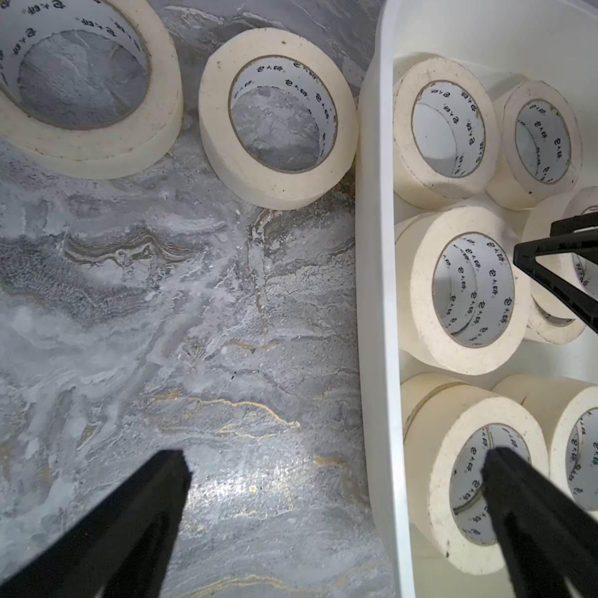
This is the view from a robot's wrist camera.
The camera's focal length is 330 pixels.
How far away along the pointing direction is the roll @ (268, 57) from the gripper fingertips in cm?
Roughly 21.7 cm
pointing at the roll @ (268, 57): required horizontal and vertical move
Measure in cm.
Left 4.8 cm, up 11.3 cm
